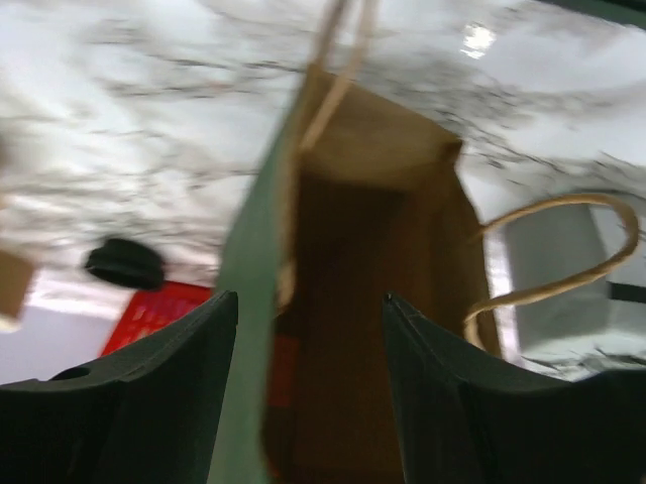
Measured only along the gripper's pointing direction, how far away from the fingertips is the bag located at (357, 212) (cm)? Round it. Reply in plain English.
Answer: Something like 14 cm.
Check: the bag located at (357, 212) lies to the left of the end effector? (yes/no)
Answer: No.
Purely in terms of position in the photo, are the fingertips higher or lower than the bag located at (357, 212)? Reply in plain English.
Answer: In the photo, the fingertips appear lower than the bag located at (357, 212).
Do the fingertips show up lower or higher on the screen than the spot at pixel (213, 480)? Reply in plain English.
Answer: The fingertips are higher in the photo.
